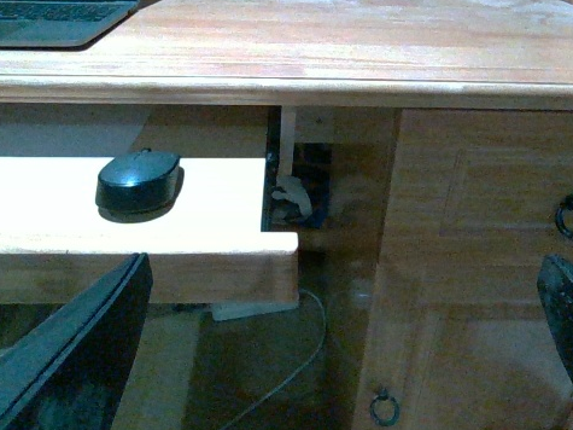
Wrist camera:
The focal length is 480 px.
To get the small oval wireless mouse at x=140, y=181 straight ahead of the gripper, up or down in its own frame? down
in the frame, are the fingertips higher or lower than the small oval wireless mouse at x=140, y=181 lower
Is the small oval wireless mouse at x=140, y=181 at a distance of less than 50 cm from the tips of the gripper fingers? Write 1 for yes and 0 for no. 1
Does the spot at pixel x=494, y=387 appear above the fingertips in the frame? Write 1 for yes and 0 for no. 0
